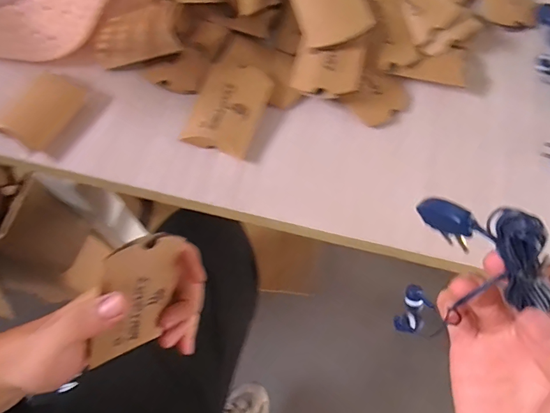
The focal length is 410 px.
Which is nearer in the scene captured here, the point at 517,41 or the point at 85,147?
the point at 85,147

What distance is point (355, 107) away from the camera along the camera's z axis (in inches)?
14.88

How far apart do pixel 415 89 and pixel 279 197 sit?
166 millimetres

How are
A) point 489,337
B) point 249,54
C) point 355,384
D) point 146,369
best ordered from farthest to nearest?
1. point 355,384
2. point 146,369
3. point 249,54
4. point 489,337

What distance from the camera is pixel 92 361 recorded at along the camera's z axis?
0.265m

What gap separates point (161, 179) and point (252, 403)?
0.637 metres

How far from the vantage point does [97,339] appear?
24.9cm

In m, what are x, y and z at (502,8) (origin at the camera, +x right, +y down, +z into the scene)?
(0.233, -0.203, 0.425)

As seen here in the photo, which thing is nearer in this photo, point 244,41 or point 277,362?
point 244,41

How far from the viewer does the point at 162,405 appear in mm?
462

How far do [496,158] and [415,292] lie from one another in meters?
0.177

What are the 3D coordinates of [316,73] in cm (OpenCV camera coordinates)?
(3.7, -11.9, 37.2)

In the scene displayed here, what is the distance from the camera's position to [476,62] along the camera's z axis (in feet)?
1.304

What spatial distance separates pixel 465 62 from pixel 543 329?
299mm

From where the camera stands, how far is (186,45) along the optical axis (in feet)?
1.272

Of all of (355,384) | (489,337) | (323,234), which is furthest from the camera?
(355,384)

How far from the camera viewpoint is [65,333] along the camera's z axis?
233 mm

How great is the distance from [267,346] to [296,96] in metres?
0.731

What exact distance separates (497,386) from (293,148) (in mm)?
232

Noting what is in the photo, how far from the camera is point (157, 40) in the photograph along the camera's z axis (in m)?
0.380

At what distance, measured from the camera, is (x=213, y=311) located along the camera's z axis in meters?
0.528

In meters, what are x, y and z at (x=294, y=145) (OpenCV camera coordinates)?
(0.017, -0.054, 0.369)

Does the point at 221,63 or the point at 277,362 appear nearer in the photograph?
the point at 221,63
